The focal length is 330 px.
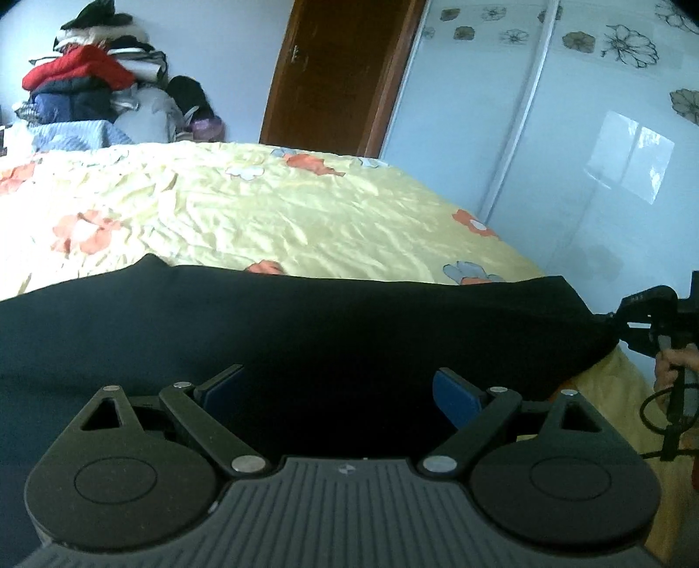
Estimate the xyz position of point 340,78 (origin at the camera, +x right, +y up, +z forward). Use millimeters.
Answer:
(-58, 1662, 2140)

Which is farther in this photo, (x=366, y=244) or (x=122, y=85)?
(x=122, y=85)

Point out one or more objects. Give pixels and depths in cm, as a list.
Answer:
- brown door (332, 70): 207.1 cm
- yellow flowered sheet (245, 210): 36.5 cm

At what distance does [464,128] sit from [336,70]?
164.8 centimetres

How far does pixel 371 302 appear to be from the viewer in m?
0.26

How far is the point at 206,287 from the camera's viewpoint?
0.23 metres

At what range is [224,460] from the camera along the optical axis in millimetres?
61

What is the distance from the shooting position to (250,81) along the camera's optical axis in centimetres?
191.5

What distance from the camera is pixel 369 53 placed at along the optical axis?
2.08 meters

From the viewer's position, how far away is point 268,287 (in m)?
0.25

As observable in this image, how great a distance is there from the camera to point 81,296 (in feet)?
0.55

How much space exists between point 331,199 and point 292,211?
3.38 inches

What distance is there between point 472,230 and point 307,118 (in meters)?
2.20

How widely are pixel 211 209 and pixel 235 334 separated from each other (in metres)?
0.21

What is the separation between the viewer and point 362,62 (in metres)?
2.11

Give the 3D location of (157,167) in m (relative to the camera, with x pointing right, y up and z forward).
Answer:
(-0.301, 0.198, 0.424)

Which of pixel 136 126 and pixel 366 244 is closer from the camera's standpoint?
pixel 366 244

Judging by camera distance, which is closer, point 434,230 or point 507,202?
point 434,230
